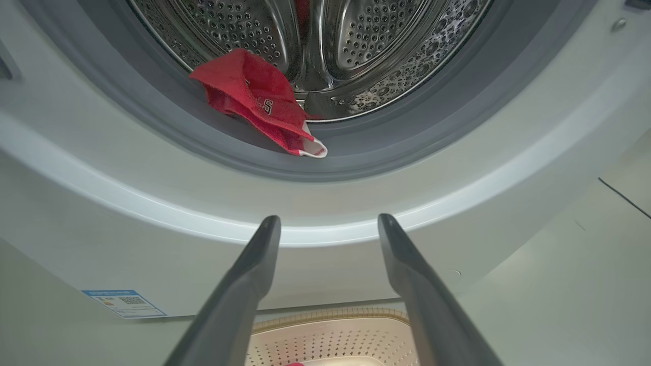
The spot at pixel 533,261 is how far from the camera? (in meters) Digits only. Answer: 0.508
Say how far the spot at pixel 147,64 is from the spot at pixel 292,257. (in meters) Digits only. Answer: 0.203
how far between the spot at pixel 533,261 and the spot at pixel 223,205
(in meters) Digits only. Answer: 0.620
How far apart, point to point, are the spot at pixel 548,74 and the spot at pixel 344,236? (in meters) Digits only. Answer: 0.205
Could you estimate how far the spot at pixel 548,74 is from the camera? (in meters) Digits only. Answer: 0.162
